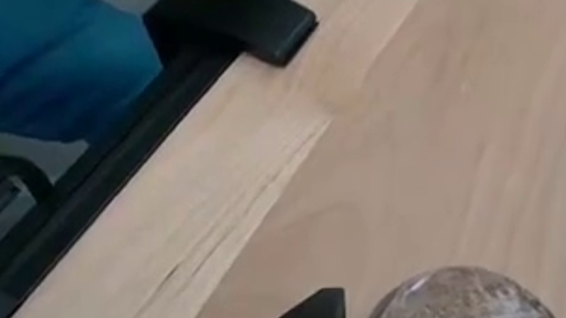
Between the spot at <523, 174> and the spot at <548, 15>, the one that comes first in depth is the spot at <523, 174>.
The range from the camera to the spot at <163, 73> is 8.7 inches.
The straight-line distance between the spot at <510, 240> and the spot at <40, 232> is 5.2 inches.
Seen from the camera, the spot at <296, 146> lies at a depth of 7.6 inches.
From where the picture was taken, the spot at <294, 167> is about 7.4 inches away.
The spot at <510, 240> has a depth from the camera of 6.5 inches.
